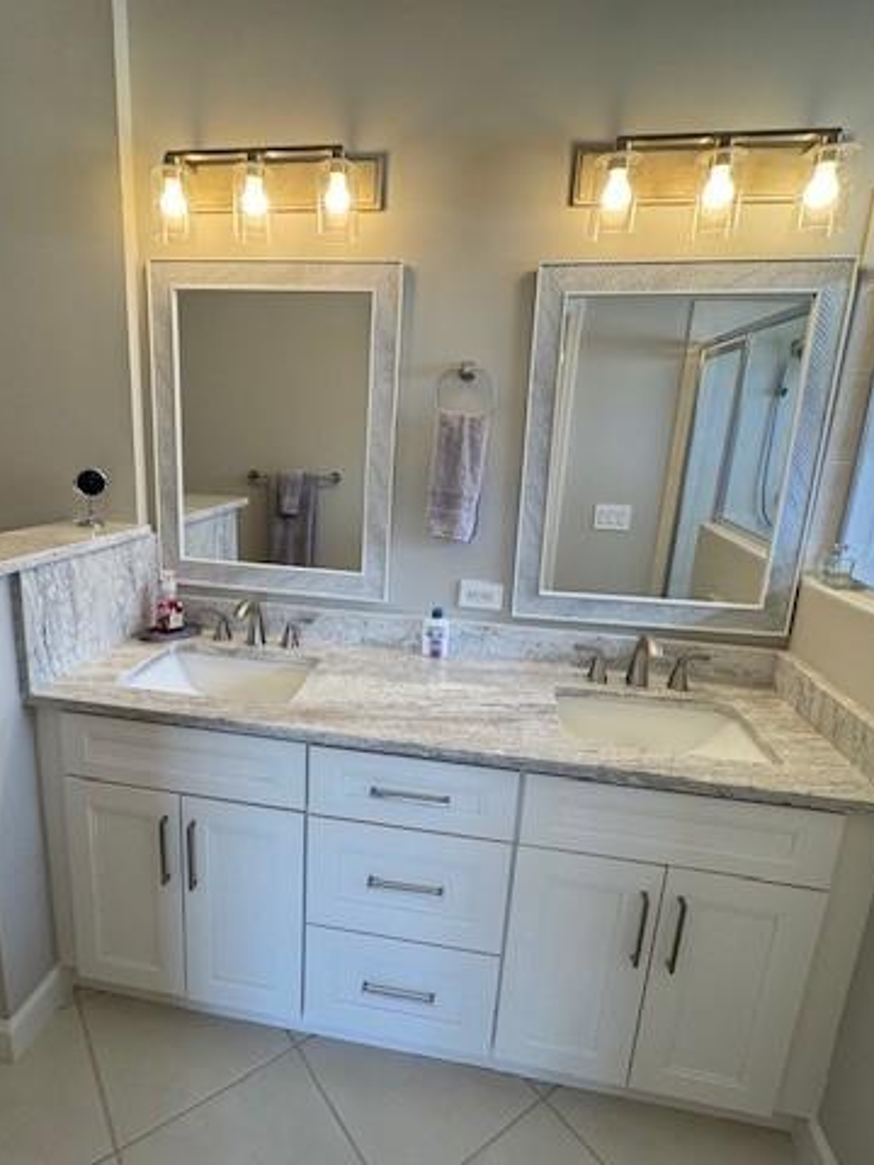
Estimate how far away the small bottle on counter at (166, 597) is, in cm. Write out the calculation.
Opposite edges: (172, 570), (167, 632)
Physical span ≈ 17.7 cm
Apparent span = √((172 − 167)² + (632 − 570)²) = 62 px
Focal length ≈ 640 px
Depth = focal length × physical span / apparent span = 640 × 17.7 / 62 = 182.7 cm
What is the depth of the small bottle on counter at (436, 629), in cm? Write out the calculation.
Opposite edges: (437, 606), (435, 659)
Physical span ≈ 14.3 cm
Apparent span = √((437 − 435)² + (659 − 606)²) = 53 px
Depth = focal length × physical span / apparent span = 640 × 14.3 / 53 = 172.7 cm
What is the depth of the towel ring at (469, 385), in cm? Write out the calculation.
Opposite edges: (435, 398), (496, 397)
Physical span ≈ 15.6 cm
Apparent span = √((496 − 435)² + (398 − 397)²) = 61 px
Depth = focal length × physical span / apparent span = 640 × 15.6 / 61 = 163.7 cm
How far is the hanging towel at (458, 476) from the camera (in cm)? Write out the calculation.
Opposite edges: (463, 410), (451, 541)
Physical span ≈ 33.7 cm
Apparent span = √((463 − 451)² + (541 − 410)²) = 132 px
Depth = focal length × physical span / apparent span = 640 × 33.7 / 132 = 163.4 cm
